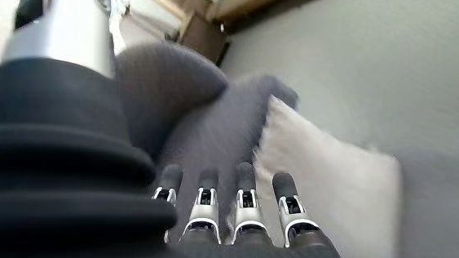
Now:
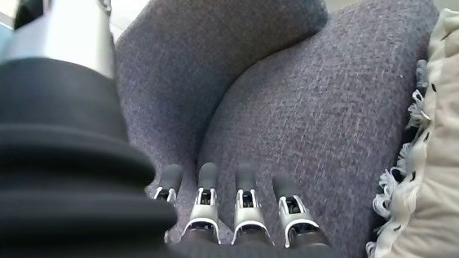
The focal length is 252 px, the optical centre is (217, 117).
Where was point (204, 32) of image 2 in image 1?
[147, 90]
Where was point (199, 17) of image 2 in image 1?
[142, 81]
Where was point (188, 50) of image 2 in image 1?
[137, 102]
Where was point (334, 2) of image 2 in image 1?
[267, 52]
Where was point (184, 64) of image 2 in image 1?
[134, 112]
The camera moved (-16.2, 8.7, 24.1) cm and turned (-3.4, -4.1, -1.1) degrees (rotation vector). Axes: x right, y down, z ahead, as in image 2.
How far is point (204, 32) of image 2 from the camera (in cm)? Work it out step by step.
Same point in image 1: (147, 90)
Lens distortion: small
With the camera's turn undone = (147, 90) rotated by (3.4, 4.1, 1.1) degrees = (166, 74)
Shift in y = 74 − 32 = 42 px
Pixels from centre = 74 − 117 = -43 px
Depth = (focal length × move down − pixels from centre × move ahead) / shift = (252 × 8.7 − (-43) × 24.1) / 42 = (2192.4 − (-1036.3)) / 42 = 3228.7 / 42 = 76.9 cm
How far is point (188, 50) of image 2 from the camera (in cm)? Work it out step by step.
Same point in image 1: (137, 102)
Lens distortion: small
With the camera's turn undone = (137, 102) rotated by (3.4, 4.1, 1.1) degrees = (157, 86)
Shift in y = 86 − 50 = 36 px
Pixels from centre = 86 − 117 = -31 px
Depth = (focal length × move down − pixels from centre × move ahead) / shift = (252 × 8.7 − (-31) × 24.1) / 36 = (2192.4 − (-747.1)) / 36 = 2939.5 / 36 = 81.7 cm
